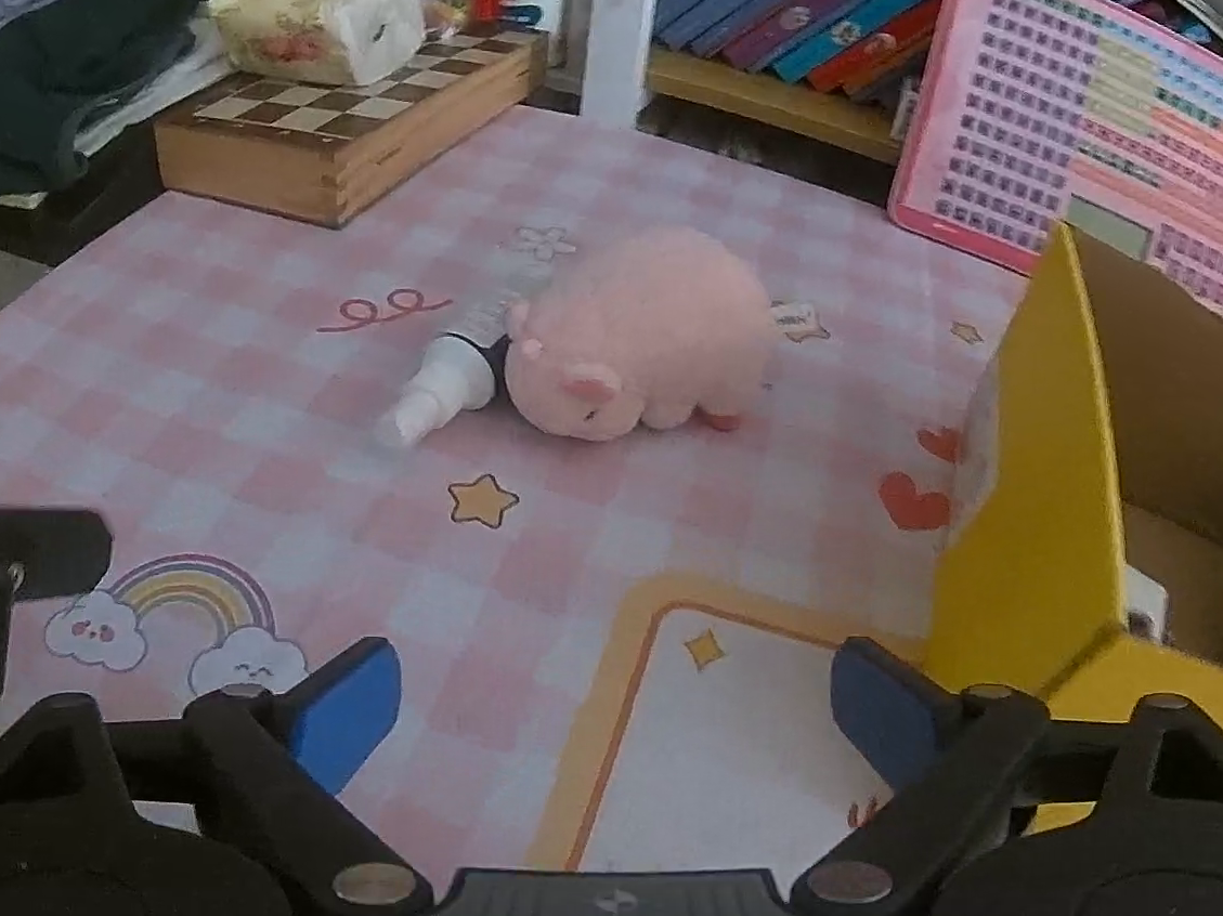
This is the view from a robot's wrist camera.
**Sliding the pink calculator board near (1062, 104) straight sideways out of the frame, which way is the shorter trip, right or left?
A. left B. right**
B.

**If the yellow cardboard box near (1128, 427) must leave the photo by the nearest side, which way does it travel, left or right?
A. right B. left**
A.

